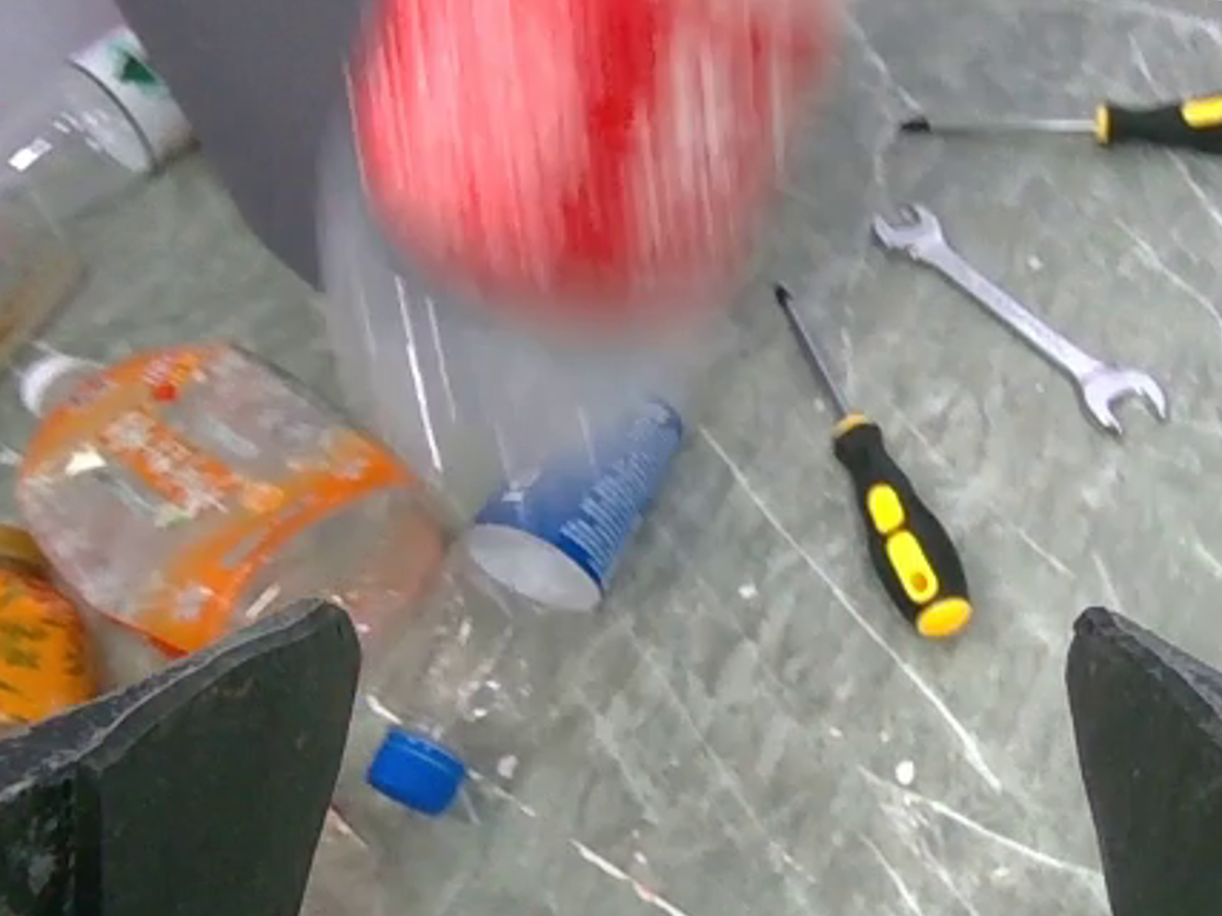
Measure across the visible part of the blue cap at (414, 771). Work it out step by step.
Real span ≈ 3.0 cm
Edges: (375, 752), (457, 793)
Span in pixels = √((457 - 375)² + (793 - 752)²) = 92 px
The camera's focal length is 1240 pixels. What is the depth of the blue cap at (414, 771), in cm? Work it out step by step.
Distance = focal length · real span / span in pixels = 1240 · 3.0 / 92 = 40.4 cm
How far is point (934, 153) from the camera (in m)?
0.64
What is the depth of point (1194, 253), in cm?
58.5
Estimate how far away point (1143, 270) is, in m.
0.58
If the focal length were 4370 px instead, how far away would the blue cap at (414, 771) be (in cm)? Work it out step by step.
Distance = focal length · real span / span in pixels = 4370 · 3.0 / 92 = 142.5 cm
